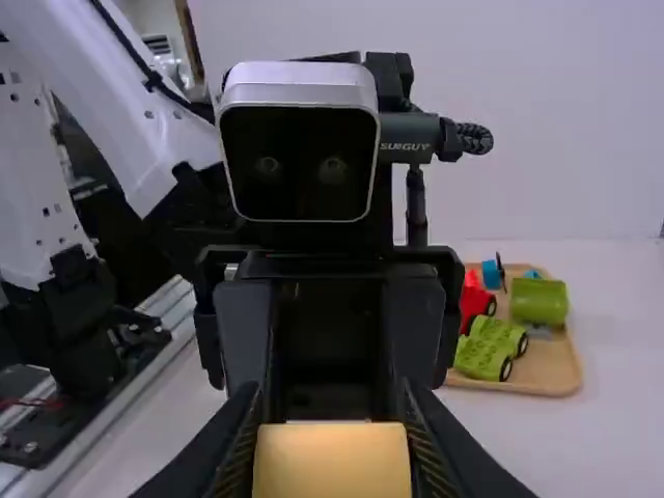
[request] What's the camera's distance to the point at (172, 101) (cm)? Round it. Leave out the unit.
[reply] 25
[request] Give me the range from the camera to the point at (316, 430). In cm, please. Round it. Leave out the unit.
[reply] 8
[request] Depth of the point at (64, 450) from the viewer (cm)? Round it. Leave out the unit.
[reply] 39
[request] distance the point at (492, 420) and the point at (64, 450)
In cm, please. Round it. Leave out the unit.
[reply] 41
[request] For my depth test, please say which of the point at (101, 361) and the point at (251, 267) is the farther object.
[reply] point at (101, 361)
